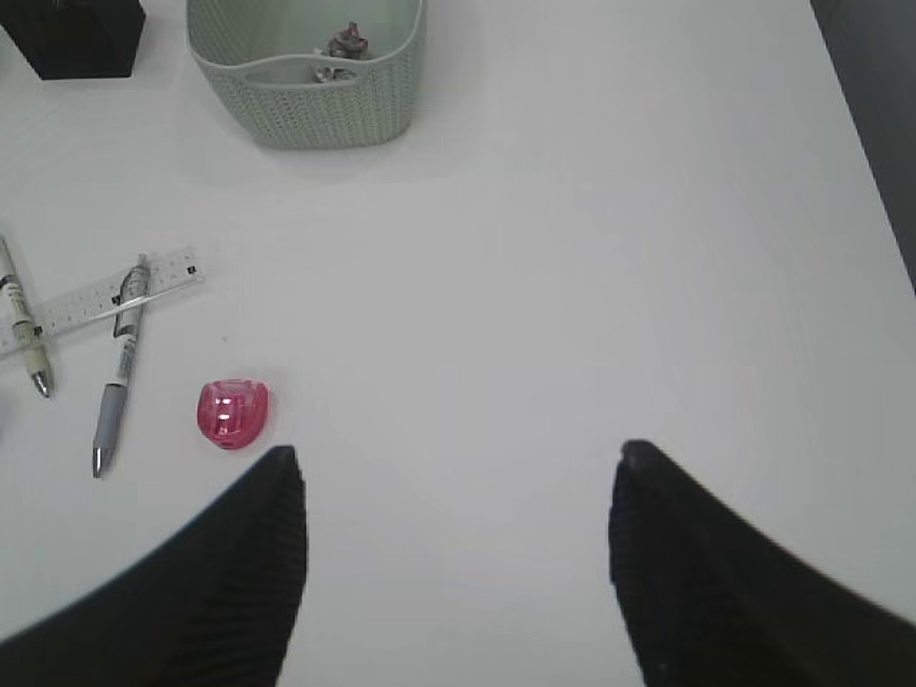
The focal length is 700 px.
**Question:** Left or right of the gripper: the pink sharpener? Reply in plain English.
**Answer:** My answer: left.

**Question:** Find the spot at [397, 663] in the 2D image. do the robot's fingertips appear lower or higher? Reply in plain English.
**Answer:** In the 2D image, the robot's fingertips appear higher than the spot at [397, 663].

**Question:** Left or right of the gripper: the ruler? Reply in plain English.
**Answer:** My answer: left.

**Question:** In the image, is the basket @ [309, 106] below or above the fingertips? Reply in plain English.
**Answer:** The basket @ [309, 106] appears above the fingertips in the image.

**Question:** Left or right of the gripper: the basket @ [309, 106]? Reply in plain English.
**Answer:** My answer: left.

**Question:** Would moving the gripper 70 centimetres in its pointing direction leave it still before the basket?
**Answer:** No

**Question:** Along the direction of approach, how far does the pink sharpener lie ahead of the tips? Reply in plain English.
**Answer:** 25.4 centimetres in the pointing direction.

